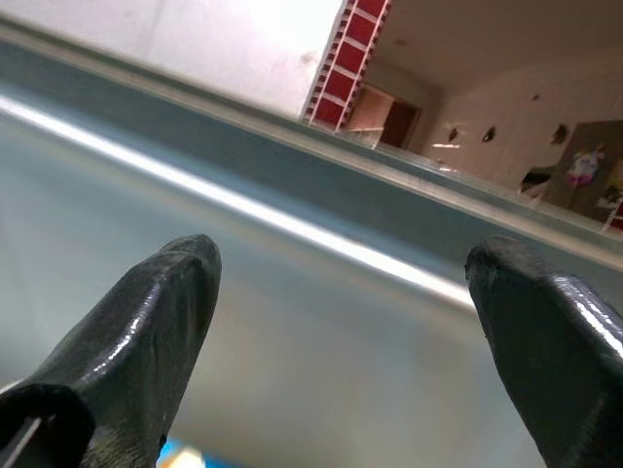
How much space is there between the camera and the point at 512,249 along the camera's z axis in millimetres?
87

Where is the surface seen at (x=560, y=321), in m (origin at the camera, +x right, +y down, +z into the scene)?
(0.042, 0.016, 0.066)

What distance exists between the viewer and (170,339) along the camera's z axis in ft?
0.23

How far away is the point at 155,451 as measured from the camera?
0.227 feet

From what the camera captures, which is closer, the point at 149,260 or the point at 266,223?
the point at 149,260

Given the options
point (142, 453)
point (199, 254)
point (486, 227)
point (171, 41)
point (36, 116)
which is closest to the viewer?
point (142, 453)

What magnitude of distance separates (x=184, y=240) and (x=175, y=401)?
0.04 metres

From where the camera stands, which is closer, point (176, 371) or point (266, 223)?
point (176, 371)

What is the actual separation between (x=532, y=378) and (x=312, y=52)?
89.6cm

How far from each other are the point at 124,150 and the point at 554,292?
169 mm

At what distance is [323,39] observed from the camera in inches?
34.01

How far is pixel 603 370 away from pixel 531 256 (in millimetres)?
28

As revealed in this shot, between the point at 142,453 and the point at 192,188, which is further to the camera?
the point at 192,188

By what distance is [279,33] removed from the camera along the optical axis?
2.787 feet

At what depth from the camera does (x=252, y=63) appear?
853mm

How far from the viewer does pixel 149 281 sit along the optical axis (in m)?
0.07

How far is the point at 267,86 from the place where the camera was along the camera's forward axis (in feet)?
2.83

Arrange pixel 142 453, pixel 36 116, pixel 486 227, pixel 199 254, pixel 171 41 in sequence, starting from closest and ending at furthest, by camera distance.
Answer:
pixel 142 453, pixel 199 254, pixel 486 227, pixel 36 116, pixel 171 41

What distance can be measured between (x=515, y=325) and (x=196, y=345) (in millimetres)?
68

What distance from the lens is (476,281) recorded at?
3.74 inches

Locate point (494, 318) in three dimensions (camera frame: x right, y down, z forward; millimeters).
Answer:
(41, 20, 87)

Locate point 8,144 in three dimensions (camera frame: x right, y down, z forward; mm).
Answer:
(-143, -40, 183)

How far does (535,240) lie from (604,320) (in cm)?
8.4
